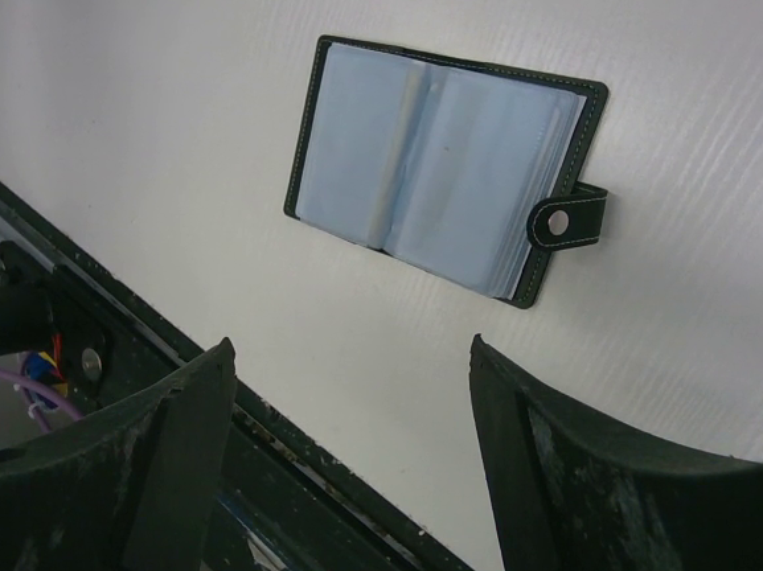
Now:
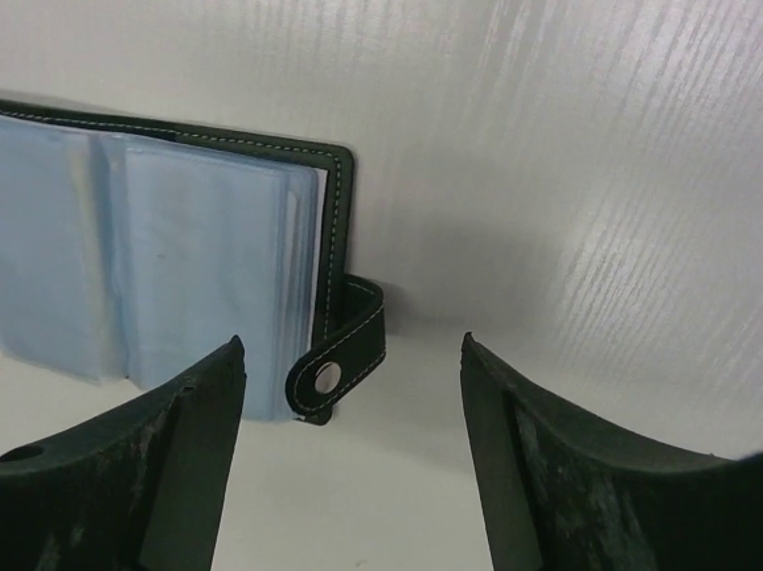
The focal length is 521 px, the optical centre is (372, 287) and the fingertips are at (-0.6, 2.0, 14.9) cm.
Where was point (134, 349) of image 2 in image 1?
[397, 224]
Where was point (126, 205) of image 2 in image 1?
[435, 110]
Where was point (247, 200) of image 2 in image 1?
[523, 110]
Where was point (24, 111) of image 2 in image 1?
[389, 49]
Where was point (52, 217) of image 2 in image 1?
[380, 116]
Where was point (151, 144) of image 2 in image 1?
[465, 72]
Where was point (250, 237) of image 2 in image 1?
[517, 137]
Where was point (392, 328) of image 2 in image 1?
[608, 226]
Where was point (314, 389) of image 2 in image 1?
[547, 225]
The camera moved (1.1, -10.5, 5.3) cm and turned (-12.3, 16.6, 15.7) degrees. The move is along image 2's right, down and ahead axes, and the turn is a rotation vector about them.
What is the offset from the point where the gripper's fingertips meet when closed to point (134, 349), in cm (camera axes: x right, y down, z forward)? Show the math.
Match in image 1: (397, 224)
Lens distortion: small
With the camera's turn undone = (397, 224) rotated by (12.3, -16.6, -15.7) degrees = (206, 119)
Parallax in y = 119 - 349 = -230 px
Pixels from centre = 119 - 287 = -168 px
Depth = (focal length × move down - pixels from centre × move ahead) / parallax = (521 × (-10.5) - (-168) × 5.3) / (-230) = (-5470.5 - (-890.4)) / (-230) = -4580.1 / (-230) = 19.9 cm
Right of the camera = (x - centre x) × depth / focal length = (134 - 372) × 19.9 / 521 = -9.1 cm
Down from the camera = (y - centre y) × depth / focal length = (349 - 287) × 19.9 / 521 = 2.4 cm
Offset = (right, down, depth) - fingertips = (-9.1, 2.4, 19.9) - (-0.6, 2.0, 14.9) = (-8.5, 0.4, 5.0) cm
Between the fingers? no
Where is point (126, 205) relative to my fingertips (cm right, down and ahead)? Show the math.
Match in image 1: (435, 110)
Lens distortion: small
With the camera's turn undone = (435, 110) rotated by (12.3, -16.6, -15.7) degrees = (209, -22)
Parallax in y = -22 - 205 = -227 px
Pixels from centre = -22 - 287 = -309 px
Depth = (focal length × move down - pixels from centre × move ahead) / parallax = (521 × (-10.5) - (-309) × 5.3) / (-227) = (-5470.5 - (-1637.7)) / (-227) = -3832.8 / (-227) = 16.9 cm
Right of the camera = (x - centre x) × depth / focal length = (126 - 372) × 16.9 / 521 = -8.0 cm
Down from the camera = (y - centre y) × depth / focal length = (205 - 287) × 16.9 / 521 = -2.7 cm
Offset = (right, down, depth) - fingertips = (-8.0, -2.7, 16.9) - (-0.6, 2.0, 14.9) = (-7.4, -4.7, 2.0) cm
Between the fingers? no
